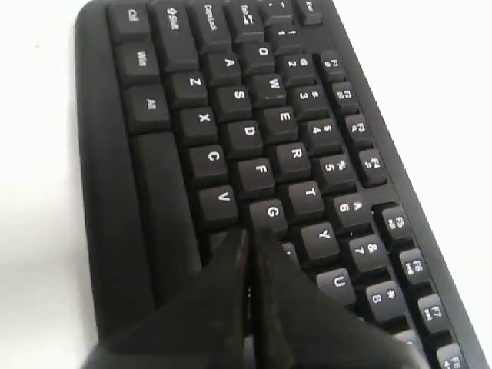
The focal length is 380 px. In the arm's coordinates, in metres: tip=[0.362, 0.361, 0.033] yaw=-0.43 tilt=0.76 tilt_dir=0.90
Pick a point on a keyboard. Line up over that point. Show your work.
Keyboard: at (229, 114)
Going straight down, the gripper lands at: (232, 282)
Error right in the picture ≈ -0.002 m
Error up in the picture ≈ 0.074 m
Picture right, in the arm's axes = (cos(yaw), sin(yaw)) = (cos(-0.43), sin(-0.43)) = (0.909, -0.417)
Picture up, in the arm's axes = (-sin(yaw), cos(yaw)) = (0.417, 0.909)
Move = error right × picture right + error up × picture up = -0.002 × (0.909, -0.417) + 0.074 × (0.417, 0.909) = (0.029, 0.068) m
Target = tip + move = (0.362, 0.361) + (0.029, 0.068) = (0.391, 0.429) m
Distance to move = √(0.029² + 0.068²) = 0.074 m
Lined up before moving (within 0.02 m)? 0.074 ≥ 0.02, so no
